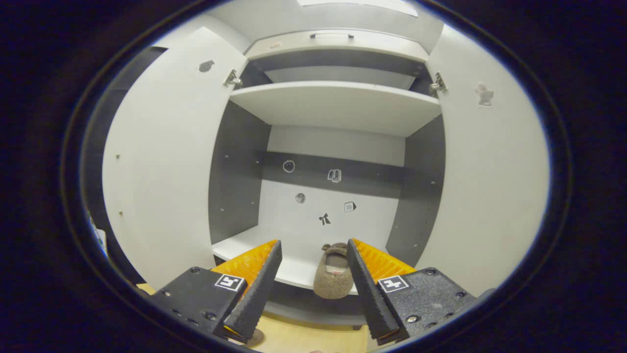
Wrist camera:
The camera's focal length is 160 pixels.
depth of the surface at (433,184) 24.9 cm
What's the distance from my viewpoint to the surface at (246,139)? 41.6 cm
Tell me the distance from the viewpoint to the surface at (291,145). 52.9 cm
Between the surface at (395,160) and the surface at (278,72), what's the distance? 49.3 cm
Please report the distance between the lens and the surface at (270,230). 54.2 cm
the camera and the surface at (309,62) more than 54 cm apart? no
